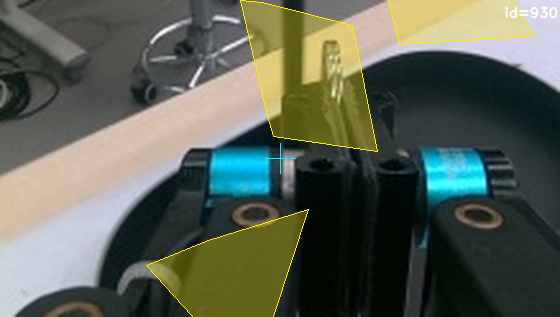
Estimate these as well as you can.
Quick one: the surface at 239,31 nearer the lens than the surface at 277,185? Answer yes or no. No
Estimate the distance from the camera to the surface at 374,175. ~8.1cm
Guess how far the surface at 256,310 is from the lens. ~5.8cm
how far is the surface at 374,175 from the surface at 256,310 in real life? ~3.1cm
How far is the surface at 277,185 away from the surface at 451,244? ~2.9cm
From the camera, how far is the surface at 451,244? ~6.9cm
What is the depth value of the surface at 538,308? ~5.8cm
